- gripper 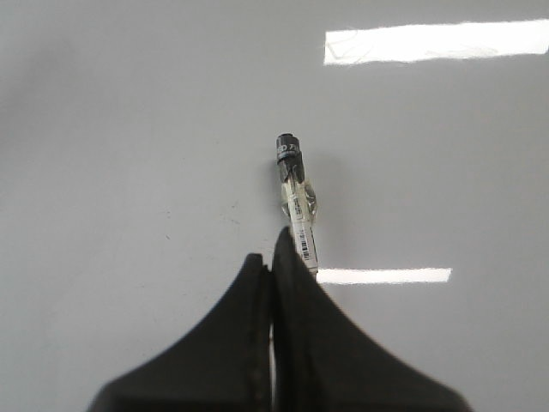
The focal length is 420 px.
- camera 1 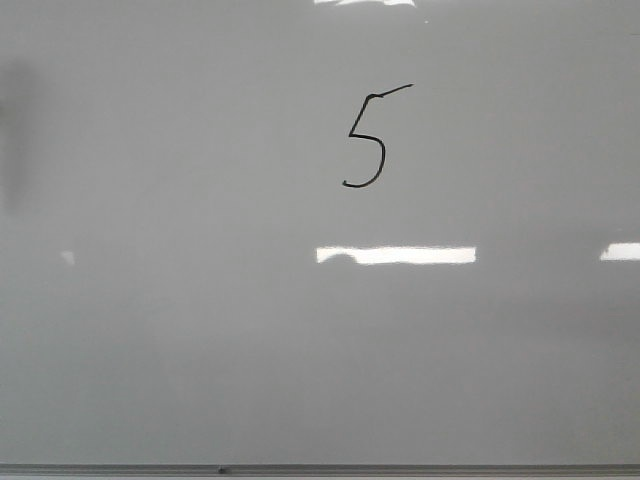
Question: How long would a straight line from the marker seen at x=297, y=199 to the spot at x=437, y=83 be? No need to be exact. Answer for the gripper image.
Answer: about 18 centimeters

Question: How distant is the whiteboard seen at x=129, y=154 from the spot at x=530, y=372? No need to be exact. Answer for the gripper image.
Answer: about 37 centimeters

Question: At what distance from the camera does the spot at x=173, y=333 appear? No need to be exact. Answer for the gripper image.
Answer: about 33 centimeters

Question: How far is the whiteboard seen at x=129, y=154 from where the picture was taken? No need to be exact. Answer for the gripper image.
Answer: about 38 centimeters

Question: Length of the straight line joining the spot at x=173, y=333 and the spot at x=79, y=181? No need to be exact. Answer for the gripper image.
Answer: about 15 centimeters

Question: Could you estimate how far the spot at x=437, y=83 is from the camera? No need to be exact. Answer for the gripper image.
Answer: about 39 centimeters

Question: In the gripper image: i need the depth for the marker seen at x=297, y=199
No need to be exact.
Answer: about 34 centimeters

